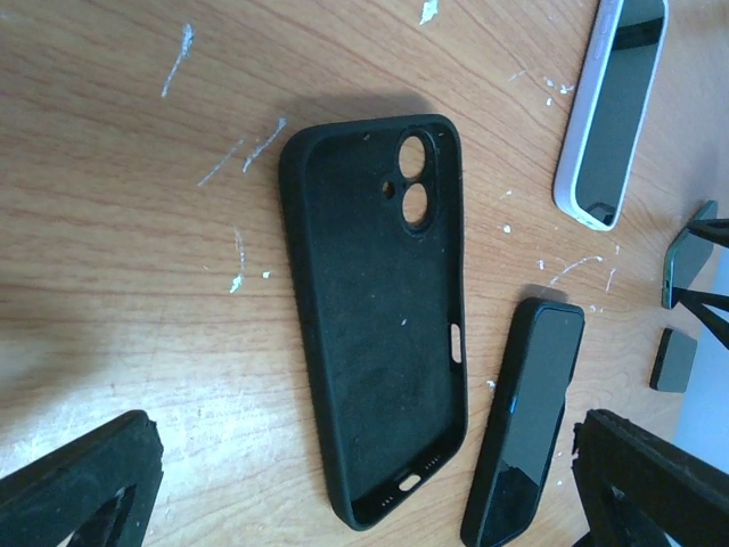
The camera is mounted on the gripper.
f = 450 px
Does the spot at [623, 67] or the spot at [68, 467] sit farther from the camera?

The spot at [623, 67].

From the camera's point of view, is the spot at [338, 277] more than 34 cm away? (Y/N)

N.

What is the true 3D distance from the spot at [623, 67] to the spot at [425, 108], in centimetres?

16.5 cm.

Work out how far the spot at [425, 108] is from the camera's viewpoint. I need it in centimetres.

16.9 cm.

Is it the case that the spot at [456, 342] lies farther from the camera than the spot at [641, 89]? (Y/N)

N.

Could you estimate how far the spot at [327, 309] is from the camera, in centimetres?

14.8 cm.

